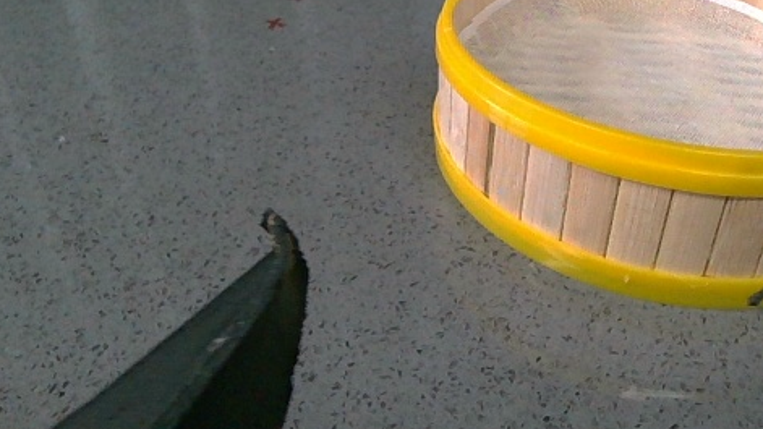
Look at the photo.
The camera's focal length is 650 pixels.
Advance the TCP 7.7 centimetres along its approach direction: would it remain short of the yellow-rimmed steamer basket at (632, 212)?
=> Yes.
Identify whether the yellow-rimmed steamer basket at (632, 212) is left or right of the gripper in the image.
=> Right.
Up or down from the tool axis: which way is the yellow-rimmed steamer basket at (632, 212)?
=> Down.
